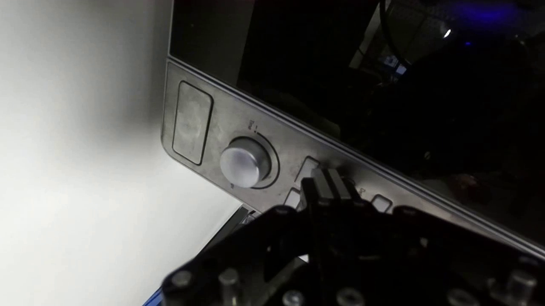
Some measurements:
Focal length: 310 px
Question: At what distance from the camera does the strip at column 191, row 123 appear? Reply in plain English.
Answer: The distance from the camera to the strip at column 191, row 123 is 203 mm.

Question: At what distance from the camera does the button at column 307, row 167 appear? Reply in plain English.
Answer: The distance from the camera to the button at column 307, row 167 is 176 mm.

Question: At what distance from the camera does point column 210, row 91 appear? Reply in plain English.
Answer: The distance from the camera to point column 210, row 91 is 185 mm.

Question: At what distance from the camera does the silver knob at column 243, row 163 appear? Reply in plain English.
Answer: The distance from the camera to the silver knob at column 243, row 163 is 186 mm.

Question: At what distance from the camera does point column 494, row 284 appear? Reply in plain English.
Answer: The distance from the camera to point column 494, row 284 is 101 mm.

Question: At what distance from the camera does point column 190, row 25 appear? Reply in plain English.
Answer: The distance from the camera to point column 190, row 25 is 172 mm.

